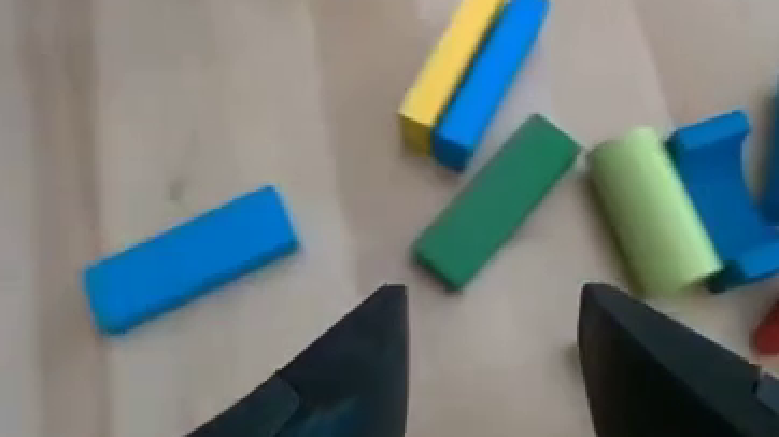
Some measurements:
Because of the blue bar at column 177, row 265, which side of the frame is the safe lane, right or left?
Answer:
Right
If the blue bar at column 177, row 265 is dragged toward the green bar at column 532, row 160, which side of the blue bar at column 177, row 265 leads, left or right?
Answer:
Right
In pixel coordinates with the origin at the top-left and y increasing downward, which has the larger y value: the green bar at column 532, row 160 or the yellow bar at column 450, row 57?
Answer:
The green bar
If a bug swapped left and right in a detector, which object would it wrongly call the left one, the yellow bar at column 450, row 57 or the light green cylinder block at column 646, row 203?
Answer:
The light green cylinder block
